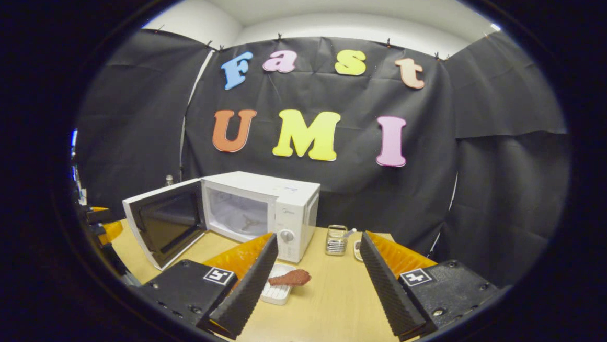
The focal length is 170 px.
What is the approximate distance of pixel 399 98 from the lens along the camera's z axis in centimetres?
74.6

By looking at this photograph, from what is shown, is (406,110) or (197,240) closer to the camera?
(197,240)

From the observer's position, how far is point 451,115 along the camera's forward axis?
0.649 m

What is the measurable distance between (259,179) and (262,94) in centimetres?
62.3

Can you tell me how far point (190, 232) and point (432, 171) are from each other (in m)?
1.187

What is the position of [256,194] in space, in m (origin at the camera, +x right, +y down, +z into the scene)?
(-0.148, 0.082, 0.508)

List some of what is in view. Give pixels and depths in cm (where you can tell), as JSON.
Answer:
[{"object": "food", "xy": [290, 278], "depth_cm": 32.3}, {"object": "wire holder", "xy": [336, 240]}, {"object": "microwave", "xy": [263, 207]}]

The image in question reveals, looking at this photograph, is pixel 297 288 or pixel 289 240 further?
pixel 289 240

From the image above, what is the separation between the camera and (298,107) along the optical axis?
34.94 inches

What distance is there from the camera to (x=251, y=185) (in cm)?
59.7

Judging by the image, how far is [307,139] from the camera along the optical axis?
0.888 m

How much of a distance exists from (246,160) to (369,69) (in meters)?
0.981

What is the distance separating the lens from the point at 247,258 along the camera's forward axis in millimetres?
99

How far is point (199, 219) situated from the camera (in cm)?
56.2

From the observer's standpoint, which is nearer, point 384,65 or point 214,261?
point 214,261

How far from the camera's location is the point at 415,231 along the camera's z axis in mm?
746

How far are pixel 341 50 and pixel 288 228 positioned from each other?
1162mm

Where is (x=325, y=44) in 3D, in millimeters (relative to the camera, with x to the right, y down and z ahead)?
(132, -964, 813)
